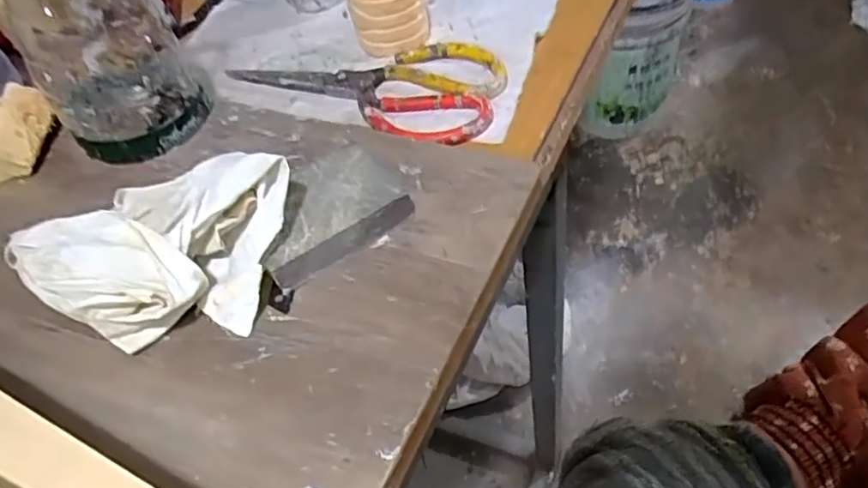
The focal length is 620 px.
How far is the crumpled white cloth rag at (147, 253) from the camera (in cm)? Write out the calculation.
Endpoints: (5, 260), (289, 164)
Real size ≈ 18.7 cm
Size in pixels = sqrt((289 - 5)^2 + (260 - 164)^2) = 300 px
Distance = focal length * real size / size in pixels = 620 * 18.7 / 300 = 38.6 cm
